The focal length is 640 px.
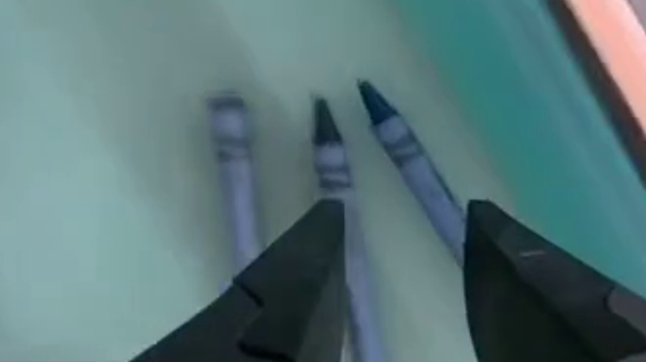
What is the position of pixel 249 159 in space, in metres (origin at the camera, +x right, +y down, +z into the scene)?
(-0.018, -0.006, 0.164)

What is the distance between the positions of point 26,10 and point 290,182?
0.08 metres

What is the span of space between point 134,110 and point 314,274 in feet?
0.34

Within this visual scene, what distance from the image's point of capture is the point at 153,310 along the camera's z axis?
0.559 ft

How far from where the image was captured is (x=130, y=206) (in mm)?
168

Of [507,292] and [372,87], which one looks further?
[372,87]

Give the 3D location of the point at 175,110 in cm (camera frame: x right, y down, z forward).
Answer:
(-3.8, -1.8, 16.6)

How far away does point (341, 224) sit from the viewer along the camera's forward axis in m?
0.10

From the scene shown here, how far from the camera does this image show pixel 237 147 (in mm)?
162

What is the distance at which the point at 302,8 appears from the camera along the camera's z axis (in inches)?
6.46

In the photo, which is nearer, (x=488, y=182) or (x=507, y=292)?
(x=507, y=292)

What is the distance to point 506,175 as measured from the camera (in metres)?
0.17

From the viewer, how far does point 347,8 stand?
0.16 m

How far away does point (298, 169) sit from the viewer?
0.550ft

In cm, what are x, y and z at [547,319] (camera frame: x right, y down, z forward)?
(2.6, 1.6, 7.3)

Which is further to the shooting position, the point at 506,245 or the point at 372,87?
the point at 372,87

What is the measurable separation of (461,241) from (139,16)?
102 mm

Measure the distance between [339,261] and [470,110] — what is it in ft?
0.30

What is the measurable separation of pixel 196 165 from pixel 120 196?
21 mm

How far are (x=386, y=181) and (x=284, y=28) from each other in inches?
1.89

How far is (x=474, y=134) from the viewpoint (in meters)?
0.17
